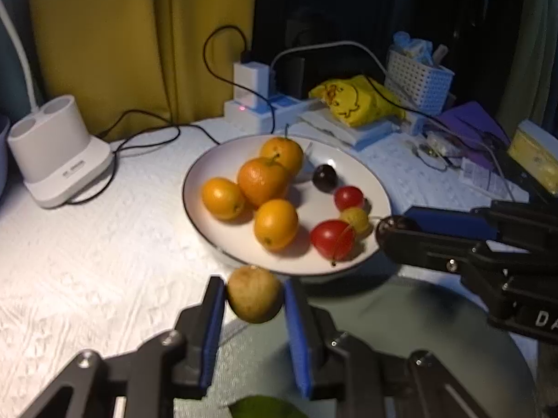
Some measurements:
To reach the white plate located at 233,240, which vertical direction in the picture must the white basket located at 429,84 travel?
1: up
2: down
2
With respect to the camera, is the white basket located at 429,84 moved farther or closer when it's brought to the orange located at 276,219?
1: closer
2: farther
1
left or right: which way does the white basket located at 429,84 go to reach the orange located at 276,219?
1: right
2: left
2
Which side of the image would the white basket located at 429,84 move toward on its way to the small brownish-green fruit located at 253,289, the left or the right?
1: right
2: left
2
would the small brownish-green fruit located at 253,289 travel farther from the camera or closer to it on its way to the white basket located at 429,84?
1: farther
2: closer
1
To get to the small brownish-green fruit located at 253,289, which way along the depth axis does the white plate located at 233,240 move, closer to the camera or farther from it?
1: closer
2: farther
1
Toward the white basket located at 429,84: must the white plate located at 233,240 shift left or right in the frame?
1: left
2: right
2
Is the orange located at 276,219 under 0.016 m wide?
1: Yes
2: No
2
